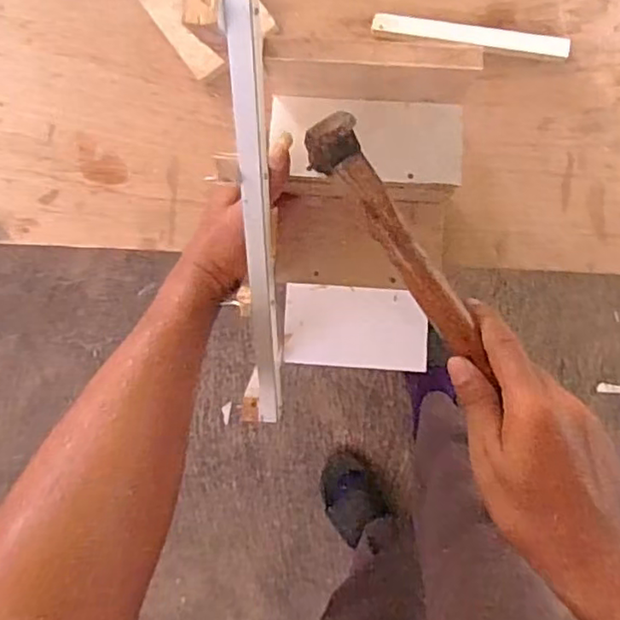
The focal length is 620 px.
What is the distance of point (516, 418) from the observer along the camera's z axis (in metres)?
0.383

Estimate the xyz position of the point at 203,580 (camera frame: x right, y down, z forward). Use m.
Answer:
(-0.203, 0.497, 1.310)

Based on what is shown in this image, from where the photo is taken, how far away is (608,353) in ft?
4.098

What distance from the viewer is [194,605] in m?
1.312

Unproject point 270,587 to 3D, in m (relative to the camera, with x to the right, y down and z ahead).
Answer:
(-0.074, 0.507, 1.304)

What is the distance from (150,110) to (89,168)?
79 millimetres

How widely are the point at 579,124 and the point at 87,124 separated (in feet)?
1.508

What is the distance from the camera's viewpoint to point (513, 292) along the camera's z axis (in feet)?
3.990

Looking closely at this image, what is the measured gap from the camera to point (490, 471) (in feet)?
1.296

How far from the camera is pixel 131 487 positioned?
381 mm

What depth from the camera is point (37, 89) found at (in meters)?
0.562

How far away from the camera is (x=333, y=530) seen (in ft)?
4.245

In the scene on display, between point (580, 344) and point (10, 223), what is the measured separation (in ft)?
3.470

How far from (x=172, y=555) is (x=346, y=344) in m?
0.825

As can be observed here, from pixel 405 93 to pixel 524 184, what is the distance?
0.178m

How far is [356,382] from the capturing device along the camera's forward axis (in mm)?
1296

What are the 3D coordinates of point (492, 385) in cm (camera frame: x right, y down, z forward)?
(11.4, 4.3, 40.2)
